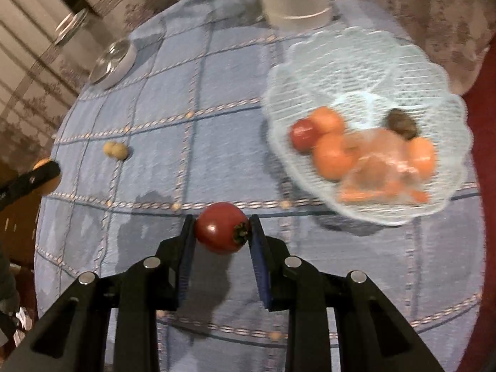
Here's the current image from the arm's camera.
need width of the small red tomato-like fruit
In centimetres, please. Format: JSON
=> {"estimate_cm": 2.9}
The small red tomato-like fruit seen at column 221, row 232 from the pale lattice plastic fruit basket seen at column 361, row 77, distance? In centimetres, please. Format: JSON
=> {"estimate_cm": 24.2}
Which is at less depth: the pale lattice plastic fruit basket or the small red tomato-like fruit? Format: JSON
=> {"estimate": "small red tomato-like fruit"}
